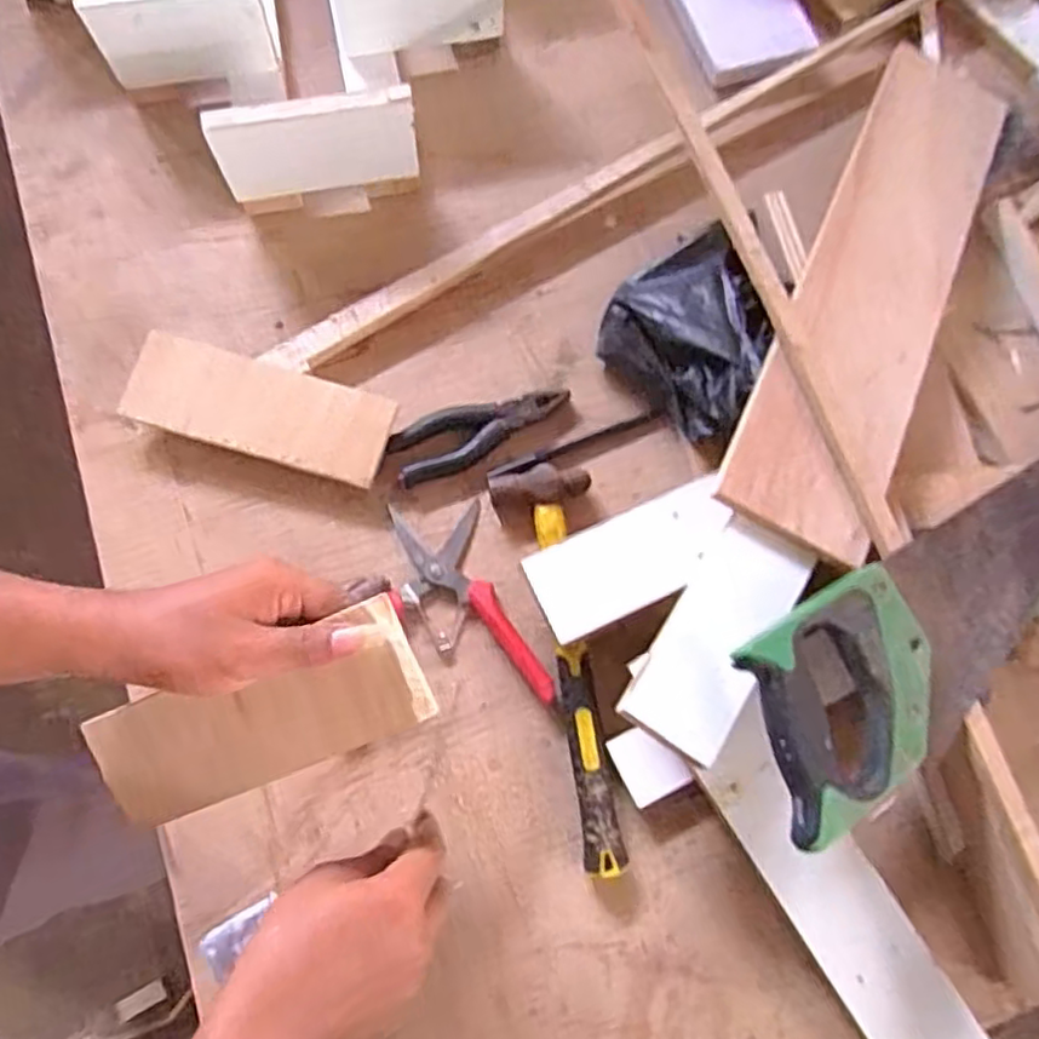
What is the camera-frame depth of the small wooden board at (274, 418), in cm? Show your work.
Edges: (131, 370), (386, 444)
Physical span across the view ≈ 20.1 cm
Apparent span = √((386 - 131)² + (444 - 370)²) = 266 px
Focal length ≈ 780 px
Depth = focal length · physical span / apparent span = 780 · 20.1 / 266 = 58.9 cm
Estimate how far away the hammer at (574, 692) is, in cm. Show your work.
Edges: (526, 469), (626, 869)
Physical span across the view ≈ 29.3 cm
Apparent span = √((626 - 526)² + (869 - 469)²) = 412 px
Depth = focal length · physical span / apparent span = 780 · 29.3 / 412 = 55.5 cm
